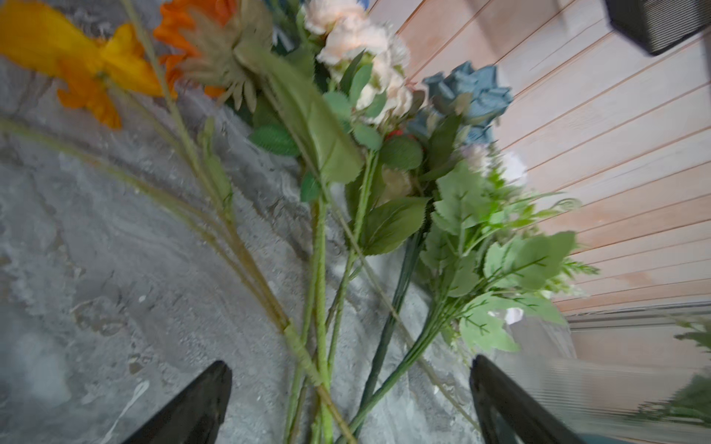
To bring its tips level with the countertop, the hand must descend 4 inches.
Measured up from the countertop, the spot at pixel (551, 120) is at 6 inches.
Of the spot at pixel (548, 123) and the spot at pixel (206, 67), the spot at pixel (548, 123) is higher.
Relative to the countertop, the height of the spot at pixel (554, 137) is 6 inches.
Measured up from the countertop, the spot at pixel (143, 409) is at 0 inches.
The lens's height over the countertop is 7 inches.
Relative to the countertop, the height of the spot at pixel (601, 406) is 4 inches.
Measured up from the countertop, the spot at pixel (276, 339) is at 0 inches.
